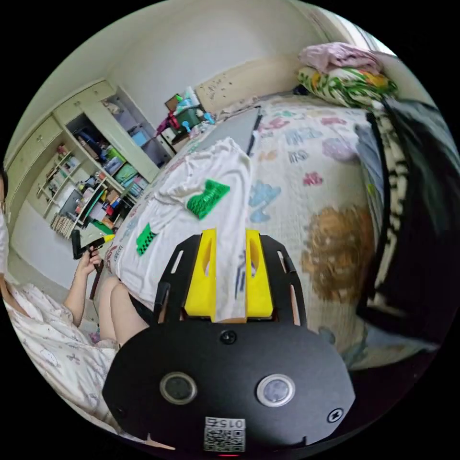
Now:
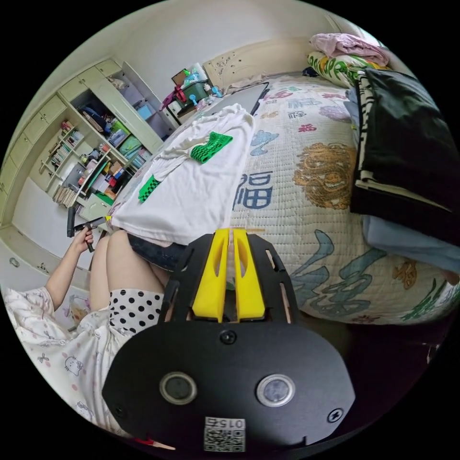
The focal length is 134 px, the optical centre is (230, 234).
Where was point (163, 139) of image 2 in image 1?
[159, 166]
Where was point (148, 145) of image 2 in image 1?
[144, 173]
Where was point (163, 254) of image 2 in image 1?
hidden
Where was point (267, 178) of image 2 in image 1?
hidden
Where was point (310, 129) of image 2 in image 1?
[316, 181]
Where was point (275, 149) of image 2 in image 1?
[278, 215]
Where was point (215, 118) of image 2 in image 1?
[208, 155]
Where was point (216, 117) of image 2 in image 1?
[209, 154]
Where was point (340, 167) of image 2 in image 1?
[352, 244]
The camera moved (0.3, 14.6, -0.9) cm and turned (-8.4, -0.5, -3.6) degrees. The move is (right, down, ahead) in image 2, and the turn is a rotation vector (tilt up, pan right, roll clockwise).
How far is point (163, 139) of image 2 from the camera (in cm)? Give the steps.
Match in image 1: (159, 166)
Lens distortion: too large to triangulate
Depth ≈ 292.9 cm
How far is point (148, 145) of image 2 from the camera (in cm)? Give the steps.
Match in image 1: (144, 173)
Lens distortion: too large to triangulate
Depth ≈ 248.5 cm
